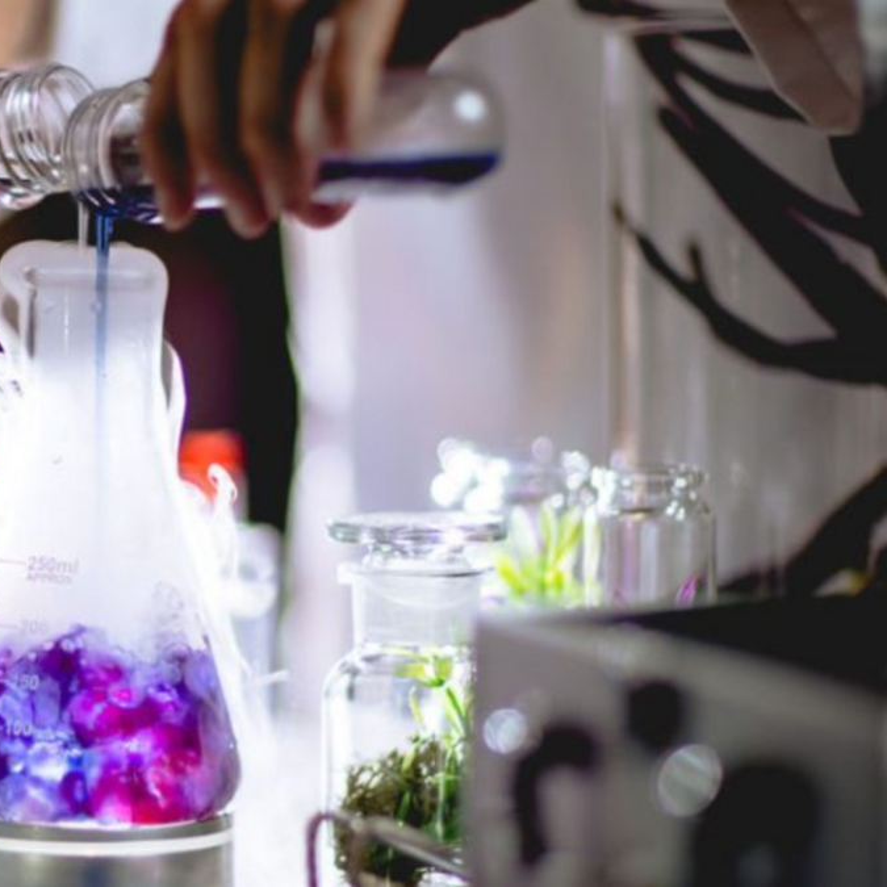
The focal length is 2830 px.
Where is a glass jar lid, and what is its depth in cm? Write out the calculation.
Pixel: (417, 528)
Edges: (329, 531), (503, 527)
Apparent size = √((503 − 329)² + (531 − 527)²) = 174 px
Actual size ≈ 4.6 cm
Distance = focal length × actual size ÷ apparent size = 2830 × 4.6 ÷ 174 = 74.8 cm
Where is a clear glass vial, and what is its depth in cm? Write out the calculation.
Pixel: (405, 680)
Edges: (376, 874), (423, 515)
Apparent size = √((423 − 376)² + (874 − 515)²) = 362 px
Actual size ≈ 9.7 cm
Distance = focal length × actual size ÷ apparent size = 2830 × 9.7 ÷ 362 = 75.8 cm
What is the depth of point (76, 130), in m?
0.705
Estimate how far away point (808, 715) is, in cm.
50.5
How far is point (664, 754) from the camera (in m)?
0.533
